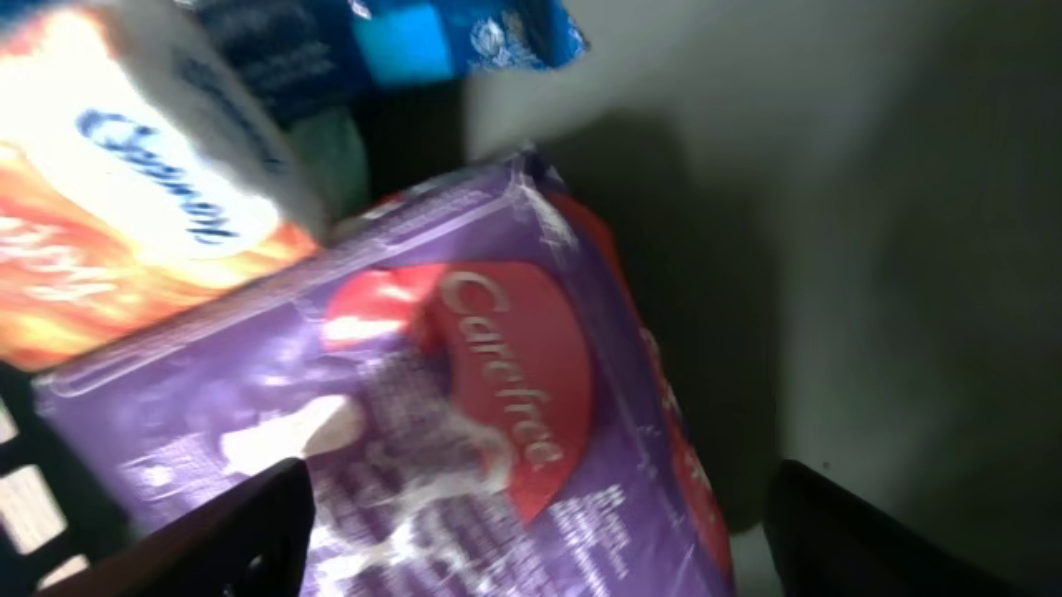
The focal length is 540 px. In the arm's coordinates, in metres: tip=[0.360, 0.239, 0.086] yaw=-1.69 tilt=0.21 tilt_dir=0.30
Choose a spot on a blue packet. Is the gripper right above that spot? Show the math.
Blue packet: at (319, 52)
Spot straight below the gripper: (533, 471)
Offset right in the picture: about -0.048 m
Offset up in the picture: about 0.078 m
Picture right, in the arm's axes = (cos(yaw), sin(yaw)) = (cos(-1.69), sin(-1.69)) = (-0.119, -0.993)
Picture up, in the arm's axes = (-sin(yaw), cos(yaw)) = (0.993, -0.119)
Move = offset right * picture right + offset up * picture up = -0.048 * (-0.119, -0.993) + 0.078 * (0.993, -0.119) = (0.083, 0.038) m
New position = tip + move = (0.360, 0.239) + (0.083, 0.038) = (0.443, 0.277) m
Length of the move = sqrt(0.083^2 + 0.038^2) = 0.091 m
Lined up (within 0.02 m)? 0.091 >= 0.02, so no
